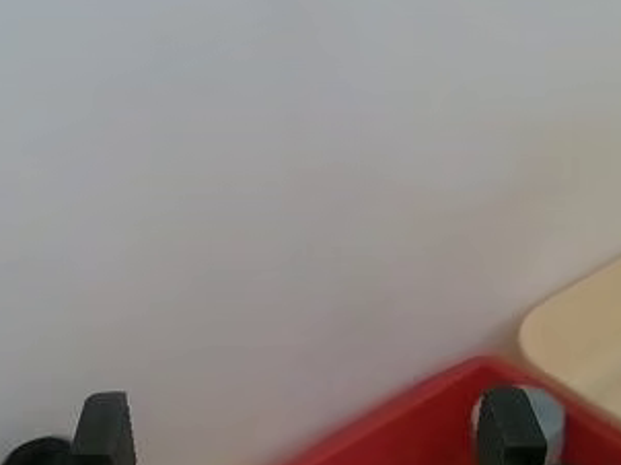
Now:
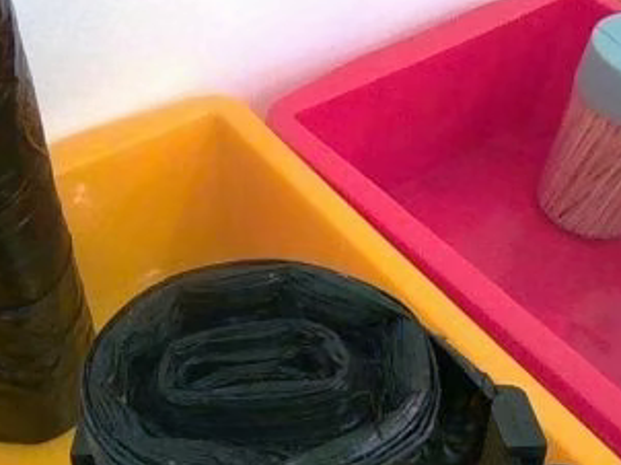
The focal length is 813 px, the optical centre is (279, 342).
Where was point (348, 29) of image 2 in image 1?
[319, 421]
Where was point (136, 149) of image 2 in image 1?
out of view
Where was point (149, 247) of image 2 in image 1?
out of view
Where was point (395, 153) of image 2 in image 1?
out of view
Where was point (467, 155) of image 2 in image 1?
out of view
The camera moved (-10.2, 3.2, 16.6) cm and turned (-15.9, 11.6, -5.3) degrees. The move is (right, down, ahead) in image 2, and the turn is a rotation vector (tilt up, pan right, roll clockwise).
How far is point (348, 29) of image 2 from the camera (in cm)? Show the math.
Match in image 1: (319, 421)
Lens distortion: small
Corrected for the turn = (319, 421) rotated by (15.9, -11.6, 5.3) degrees = (155, 188)
Parallax in x = 155 − 348 = -193 px
Pixels from centre = 155 − 279 = -124 px
Depth = (focal length × move right − pixels from centre × move ahead) ÷ parallax = (813 × (-10.2) − (-124) × 16.6) ÷ (-193) = (-8292.6 − (-2058.4)) ÷ (-193) = -6234.2 ÷ (-193) = 32.3 cm
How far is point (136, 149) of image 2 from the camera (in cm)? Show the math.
Match in image 1: out of view, so can't triangulate
Estimated depth ≈ 28.1 cm
